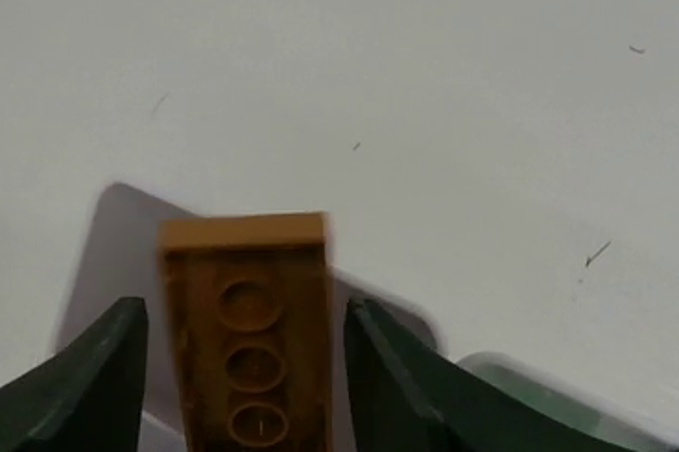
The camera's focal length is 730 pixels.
[request] Give the straight-line distance between the separate orange lego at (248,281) and the tool tip. (in mm)
[reply] 20 millimetres
